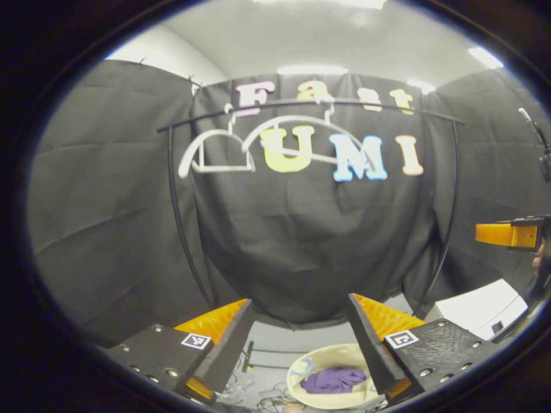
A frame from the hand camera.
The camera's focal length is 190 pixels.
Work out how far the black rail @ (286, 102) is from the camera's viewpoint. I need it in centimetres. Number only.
39
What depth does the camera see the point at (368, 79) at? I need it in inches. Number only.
36
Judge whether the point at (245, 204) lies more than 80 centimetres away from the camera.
yes
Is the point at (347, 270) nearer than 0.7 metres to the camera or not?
no
